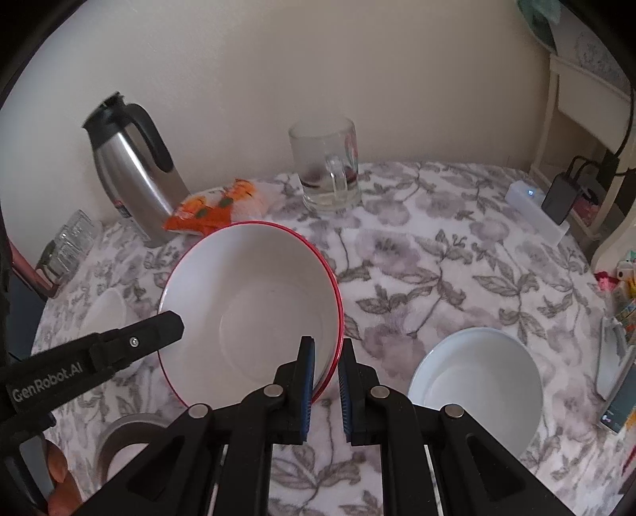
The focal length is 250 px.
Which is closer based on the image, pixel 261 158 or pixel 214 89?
pixel 214 89

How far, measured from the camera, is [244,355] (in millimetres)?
160

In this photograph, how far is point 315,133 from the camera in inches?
9.43

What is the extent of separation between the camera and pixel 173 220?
325mm

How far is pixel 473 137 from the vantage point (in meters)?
0.338

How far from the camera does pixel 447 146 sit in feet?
1.195

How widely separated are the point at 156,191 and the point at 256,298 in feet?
0.948

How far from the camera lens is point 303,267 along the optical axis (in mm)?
143

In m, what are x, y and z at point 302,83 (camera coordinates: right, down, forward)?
(-0.032, -0.313, 0.296)

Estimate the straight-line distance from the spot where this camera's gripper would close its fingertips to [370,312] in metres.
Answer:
0.112

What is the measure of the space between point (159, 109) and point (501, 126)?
0.646 meters

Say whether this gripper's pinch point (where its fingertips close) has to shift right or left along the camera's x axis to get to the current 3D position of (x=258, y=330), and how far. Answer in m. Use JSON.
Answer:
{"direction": "left", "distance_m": 0.046}

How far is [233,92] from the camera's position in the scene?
0.299 m

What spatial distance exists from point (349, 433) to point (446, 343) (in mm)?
117

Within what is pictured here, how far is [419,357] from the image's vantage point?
0.198 meters

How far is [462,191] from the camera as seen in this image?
311 mm

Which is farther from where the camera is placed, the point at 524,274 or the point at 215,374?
the point at 524,274

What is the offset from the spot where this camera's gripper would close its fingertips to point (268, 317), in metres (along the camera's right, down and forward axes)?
(-0.039, -0.010, 0.038)

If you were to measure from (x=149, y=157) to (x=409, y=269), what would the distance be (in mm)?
394

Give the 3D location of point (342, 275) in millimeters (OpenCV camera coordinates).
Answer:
(22, -4, 259)

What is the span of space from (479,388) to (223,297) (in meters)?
0.216

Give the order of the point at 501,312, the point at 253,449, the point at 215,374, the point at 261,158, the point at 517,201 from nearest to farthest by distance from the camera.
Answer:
1. the point at 253,449
2. the point at 215,374
3. the point at 501,312
4. the point at 517,201
5. the point at 261,158

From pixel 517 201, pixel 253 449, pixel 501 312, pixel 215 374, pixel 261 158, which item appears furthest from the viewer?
pixel 261 158

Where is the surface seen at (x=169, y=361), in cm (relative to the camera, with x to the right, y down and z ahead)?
(-9.2, 4.9, 12.0)

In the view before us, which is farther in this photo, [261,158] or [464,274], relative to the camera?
[261,158]

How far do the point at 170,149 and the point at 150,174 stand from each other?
141 mm

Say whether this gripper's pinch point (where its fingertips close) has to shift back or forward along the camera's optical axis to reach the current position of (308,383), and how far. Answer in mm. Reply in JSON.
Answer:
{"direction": "back", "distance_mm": 44}
